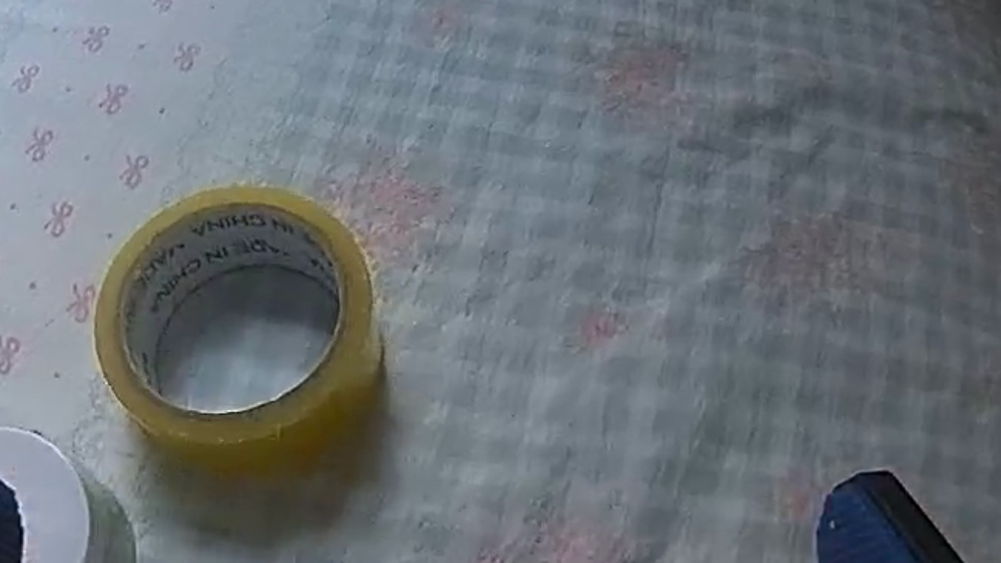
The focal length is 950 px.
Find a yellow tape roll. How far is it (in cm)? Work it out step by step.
Position in the image: (219, 232)
Endpoints: (98, 350), (374, 307)
Apparent size = √((374 − 98)² + (350 − 307)²) = 279 px
Real size ≈ 9.3 cm
Depth = focal length × real size / apparent size = 950 × 9.3 / 279 = 31.7 cm
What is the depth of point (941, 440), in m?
0.308
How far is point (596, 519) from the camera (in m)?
0.295
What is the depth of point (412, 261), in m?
0.351
